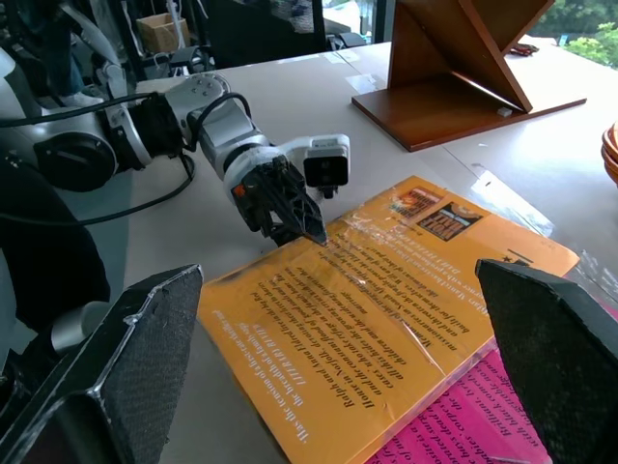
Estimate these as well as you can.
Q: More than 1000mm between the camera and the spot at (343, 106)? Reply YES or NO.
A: NO
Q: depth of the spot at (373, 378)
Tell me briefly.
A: The camera is separated from the spot at (373, 378) by 186mm.
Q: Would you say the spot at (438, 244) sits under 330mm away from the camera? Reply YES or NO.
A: YES
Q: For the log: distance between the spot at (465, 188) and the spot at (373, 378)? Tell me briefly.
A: The real-world distance between the spot at (465, 188) and the spot at (373, 378) is approximately 264mm.
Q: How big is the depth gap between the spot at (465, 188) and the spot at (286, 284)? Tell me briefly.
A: The range offset of the spot at (465, 188) beyond the spot at (286, 284) is 137mm.
